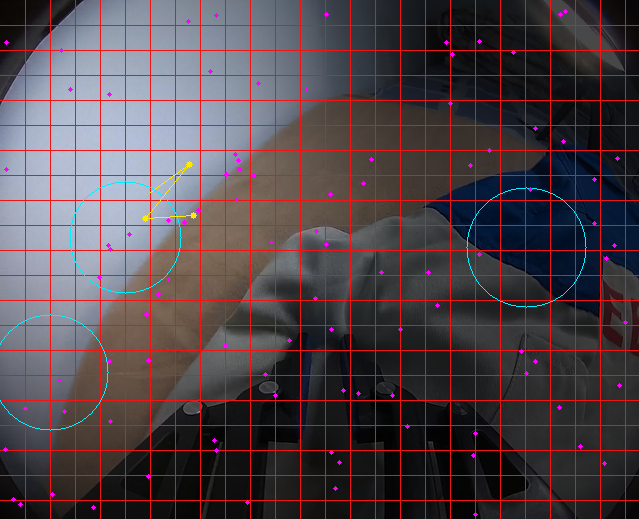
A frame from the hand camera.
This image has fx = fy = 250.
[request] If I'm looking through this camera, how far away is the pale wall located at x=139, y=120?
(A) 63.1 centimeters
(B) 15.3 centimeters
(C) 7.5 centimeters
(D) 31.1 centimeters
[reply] (B)
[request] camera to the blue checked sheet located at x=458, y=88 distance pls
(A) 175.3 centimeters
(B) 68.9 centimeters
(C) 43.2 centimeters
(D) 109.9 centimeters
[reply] (C)
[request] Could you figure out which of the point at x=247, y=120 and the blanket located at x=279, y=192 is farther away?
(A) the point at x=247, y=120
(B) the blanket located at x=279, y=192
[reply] (A)
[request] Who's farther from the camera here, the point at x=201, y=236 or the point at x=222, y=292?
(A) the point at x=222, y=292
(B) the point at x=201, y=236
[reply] (B)
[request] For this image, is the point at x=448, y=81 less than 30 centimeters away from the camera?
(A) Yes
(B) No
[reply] (B)
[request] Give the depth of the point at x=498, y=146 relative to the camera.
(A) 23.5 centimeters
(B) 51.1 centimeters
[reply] (A)
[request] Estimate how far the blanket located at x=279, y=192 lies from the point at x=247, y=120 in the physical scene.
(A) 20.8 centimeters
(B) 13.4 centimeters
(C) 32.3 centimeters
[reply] (B)
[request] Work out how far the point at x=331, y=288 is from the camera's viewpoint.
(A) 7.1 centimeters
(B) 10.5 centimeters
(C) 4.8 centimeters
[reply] (B)
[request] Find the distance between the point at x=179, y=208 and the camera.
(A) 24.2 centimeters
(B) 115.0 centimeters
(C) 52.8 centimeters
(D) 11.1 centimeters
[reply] (A)
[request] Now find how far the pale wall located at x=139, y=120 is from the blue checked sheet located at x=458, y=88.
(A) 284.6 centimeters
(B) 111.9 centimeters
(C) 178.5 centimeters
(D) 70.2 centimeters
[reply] (D)
